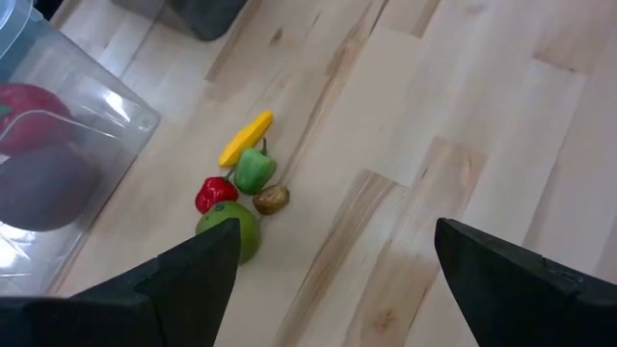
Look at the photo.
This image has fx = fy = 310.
Determine whether the small green pepper @ (x=253, y=169) is located at a distance greater than 0.3 metres from the camera. (Y/N)
N
distance camera the green round fruit @ (x=249, y=231)
Roughly is fine.
0.23 metres
Looking at this photo, what's the depth of the spot at (x=141, y=22)? Roughly is fine.
0.34 metres
